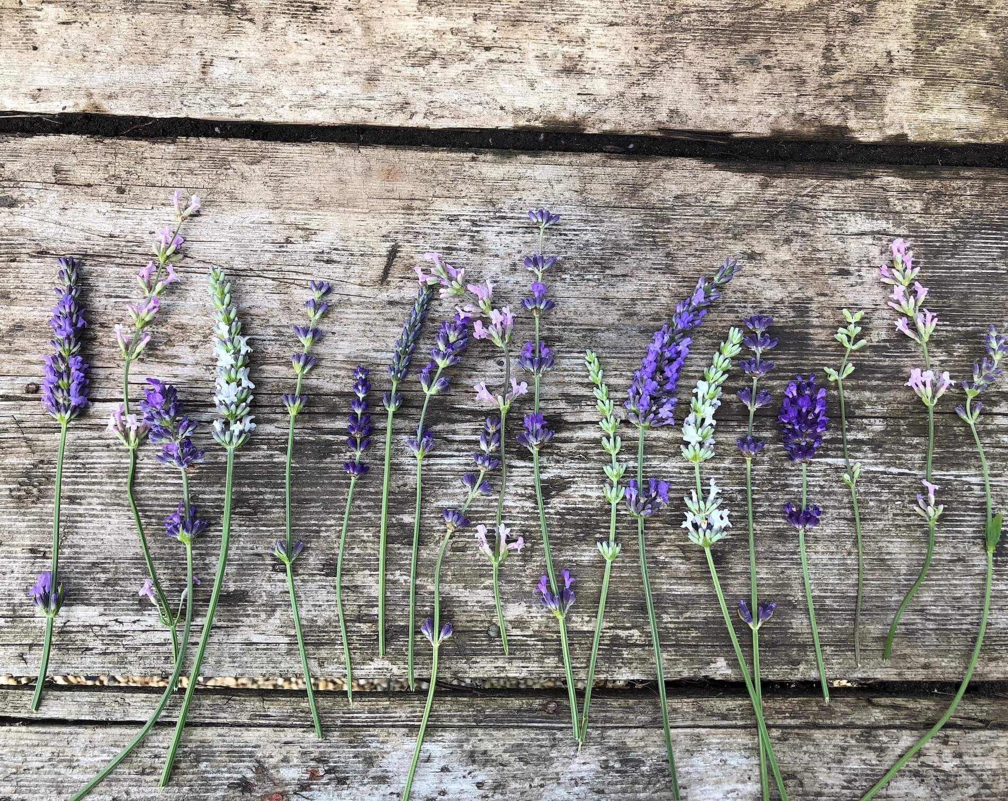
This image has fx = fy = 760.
Seen from the camera, the lavender sprig at (659, 412) lies at a depth of 25.3 cm.
Seen from the camera, the green stem at (652, 616) lies at a depth of 25.0 cm.
Seen from the camera, the purple flower spike at (65, 349) lies at a depth of 25.6 cm.
Seen from the camera, the lavender flower spike at (232, 441) lies at a depth of 25.1 cm.
